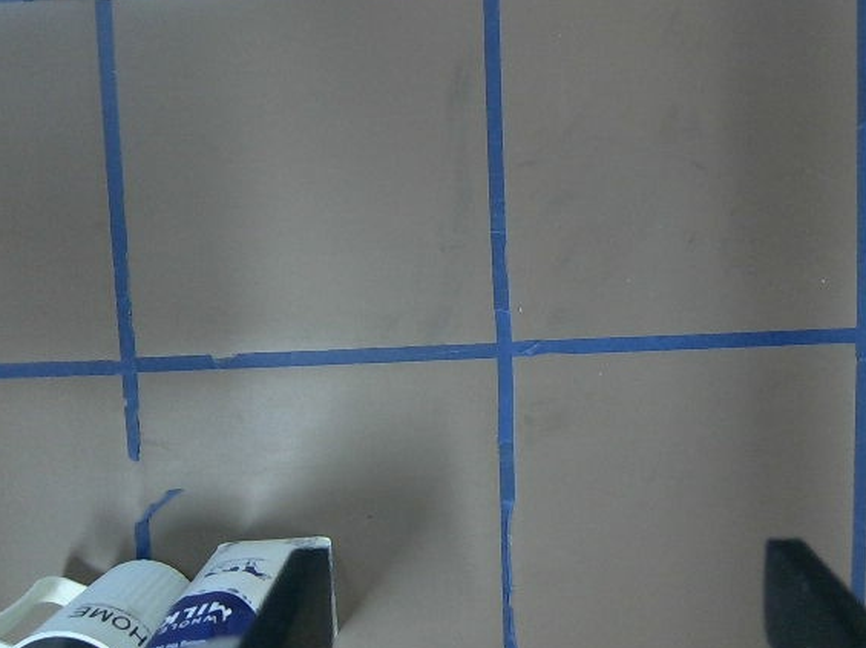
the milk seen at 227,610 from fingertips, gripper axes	15.4cm left; 13.2cm down; 20.9cm forward
